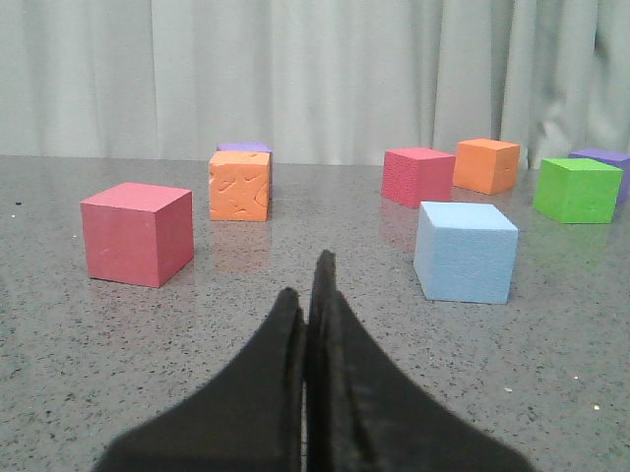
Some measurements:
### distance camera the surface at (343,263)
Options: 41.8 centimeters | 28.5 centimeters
41.8 centimeters

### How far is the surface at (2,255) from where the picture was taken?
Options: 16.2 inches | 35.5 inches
16.2 inches

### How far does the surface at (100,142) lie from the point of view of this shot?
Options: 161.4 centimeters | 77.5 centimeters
77.5 centimeters

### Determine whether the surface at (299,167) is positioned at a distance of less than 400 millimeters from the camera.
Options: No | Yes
No

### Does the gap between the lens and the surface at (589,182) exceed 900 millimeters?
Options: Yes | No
No

